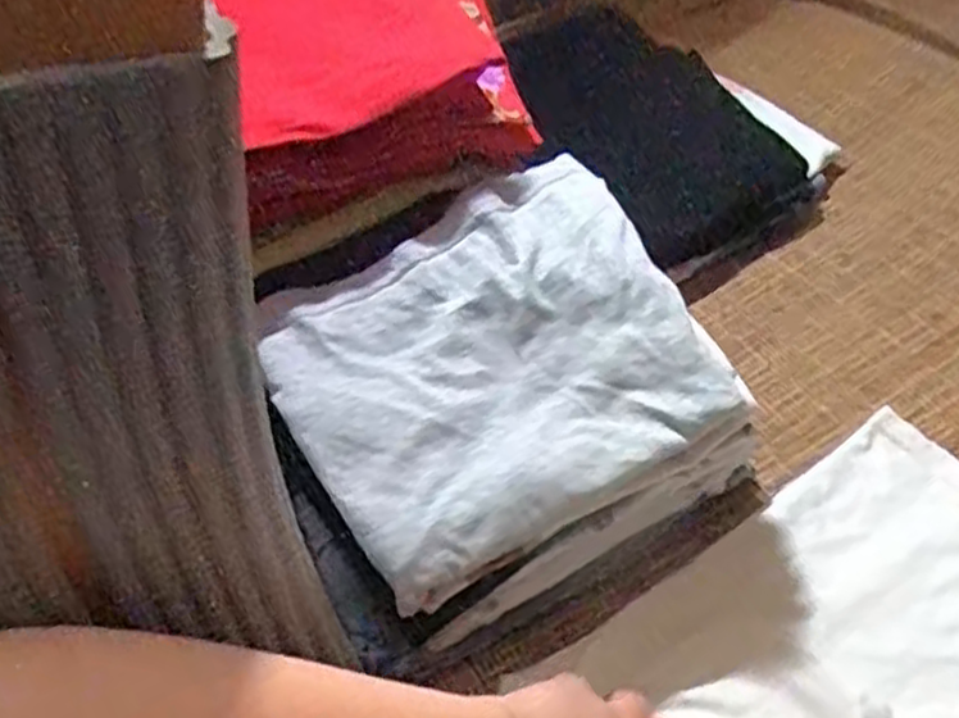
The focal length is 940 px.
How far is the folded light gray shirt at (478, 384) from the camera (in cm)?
51.5
